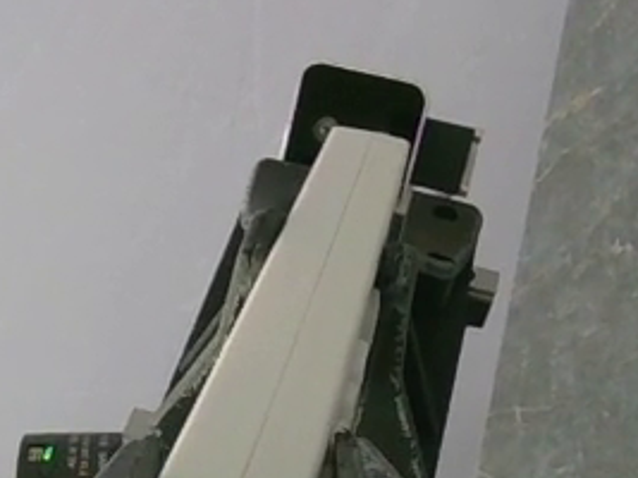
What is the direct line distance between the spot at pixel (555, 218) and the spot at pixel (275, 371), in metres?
0.567 m
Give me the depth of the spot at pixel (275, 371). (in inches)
5.8 in
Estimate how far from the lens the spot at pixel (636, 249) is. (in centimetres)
58.7 cm
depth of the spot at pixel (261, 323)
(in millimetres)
161 mm
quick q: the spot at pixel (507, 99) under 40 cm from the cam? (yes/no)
no
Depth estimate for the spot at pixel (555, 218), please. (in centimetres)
69.1 cm
